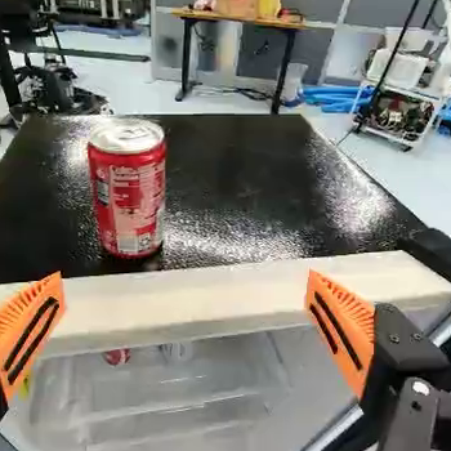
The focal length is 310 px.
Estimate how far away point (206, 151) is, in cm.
43.2
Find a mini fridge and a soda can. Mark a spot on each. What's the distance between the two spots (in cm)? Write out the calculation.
Mini fridge: pixel (263, 187), depth ≈ 36.8 cm
Soda can: pixel (129, 187), depth ≈ 21.9 cm
Difference across the image ≈ 13.4 cm
Depth difference = 36.8 - 21.9 = 14.9 cm
Distance = sqrt(difference across the image^2 + depth difference^2) = sqrt(13.4^2 + 14.9^2) = 20.0 cm
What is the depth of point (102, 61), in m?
3.94
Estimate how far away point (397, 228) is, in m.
0.32
